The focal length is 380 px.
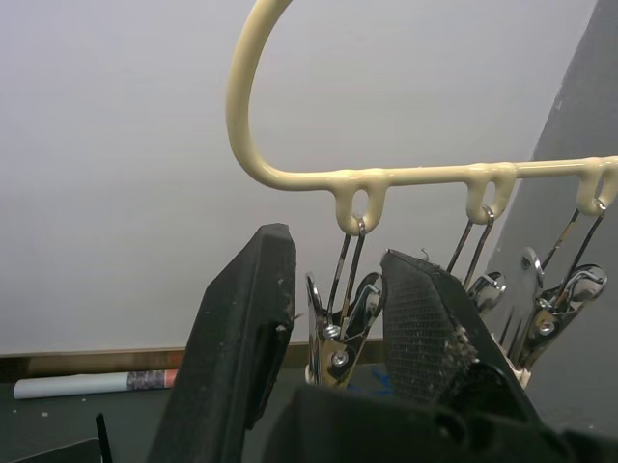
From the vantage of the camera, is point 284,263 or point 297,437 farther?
point 284,263

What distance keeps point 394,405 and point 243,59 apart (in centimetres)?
10.2

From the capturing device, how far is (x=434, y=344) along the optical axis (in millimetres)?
71

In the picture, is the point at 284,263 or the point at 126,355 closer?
the point at 284,263

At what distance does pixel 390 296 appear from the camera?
0.329 ft

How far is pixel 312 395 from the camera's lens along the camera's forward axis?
0.047 meters

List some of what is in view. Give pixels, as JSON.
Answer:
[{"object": "end metal clip", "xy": [339, 333]}]

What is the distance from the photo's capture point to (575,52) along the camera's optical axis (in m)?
0.816

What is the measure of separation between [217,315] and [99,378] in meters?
1.085

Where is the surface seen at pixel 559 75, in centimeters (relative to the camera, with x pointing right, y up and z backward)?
(56.6, 35.2, -84.3)

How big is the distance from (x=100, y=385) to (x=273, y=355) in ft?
3.554

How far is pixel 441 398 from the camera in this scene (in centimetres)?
6.5

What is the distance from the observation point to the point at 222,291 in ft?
0.235

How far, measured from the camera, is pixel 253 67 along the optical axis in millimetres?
115

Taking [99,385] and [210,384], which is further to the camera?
[99,385]

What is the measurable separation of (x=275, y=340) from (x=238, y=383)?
1.5cm

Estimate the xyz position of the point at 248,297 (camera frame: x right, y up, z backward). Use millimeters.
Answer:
(-11, -12, -68)

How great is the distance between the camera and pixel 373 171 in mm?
103
